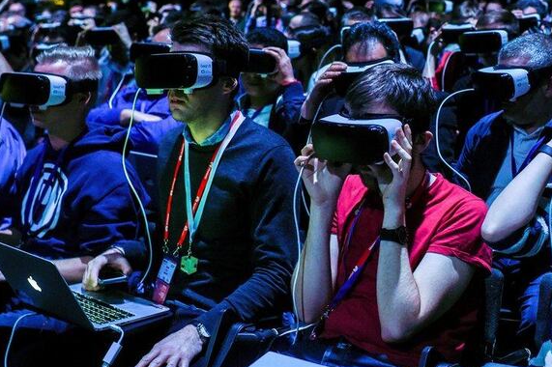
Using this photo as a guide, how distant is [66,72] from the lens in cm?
282

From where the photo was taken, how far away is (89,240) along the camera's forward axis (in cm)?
258

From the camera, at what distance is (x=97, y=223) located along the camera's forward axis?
8.45 ft

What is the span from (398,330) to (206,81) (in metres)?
0.90

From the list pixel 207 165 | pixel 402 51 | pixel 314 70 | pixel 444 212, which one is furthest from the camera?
pixel 314 70

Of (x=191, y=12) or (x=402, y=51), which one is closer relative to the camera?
(x=402, y=51)

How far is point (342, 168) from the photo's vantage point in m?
1.95

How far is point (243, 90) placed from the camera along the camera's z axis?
4281 millimetres

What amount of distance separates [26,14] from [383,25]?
6281 mm

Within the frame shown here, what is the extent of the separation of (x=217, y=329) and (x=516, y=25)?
290cm

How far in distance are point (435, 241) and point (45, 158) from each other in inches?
57.3

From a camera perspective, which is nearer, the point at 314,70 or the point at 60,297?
the point at 60,297

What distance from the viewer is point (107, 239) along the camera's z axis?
2.55 metres

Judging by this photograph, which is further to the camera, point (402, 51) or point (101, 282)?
point (402, 51)

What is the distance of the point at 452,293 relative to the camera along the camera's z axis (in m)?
1.88

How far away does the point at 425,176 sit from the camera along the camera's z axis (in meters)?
2.02

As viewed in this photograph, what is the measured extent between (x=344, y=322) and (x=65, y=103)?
49.9 inches

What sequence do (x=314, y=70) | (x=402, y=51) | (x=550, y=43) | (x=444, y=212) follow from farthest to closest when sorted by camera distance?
(x=314, y=70), (x=402, y=51), (x=550, y=43), (x=444, y=212)

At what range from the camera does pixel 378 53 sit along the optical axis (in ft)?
11.1

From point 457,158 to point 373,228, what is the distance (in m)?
1.52

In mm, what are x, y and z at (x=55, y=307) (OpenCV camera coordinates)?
(-555, 313, 2080)

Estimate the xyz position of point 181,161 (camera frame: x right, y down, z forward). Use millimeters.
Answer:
(-280, -64, 2443)

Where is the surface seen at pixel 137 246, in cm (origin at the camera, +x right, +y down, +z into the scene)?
(-41, 19, 248)
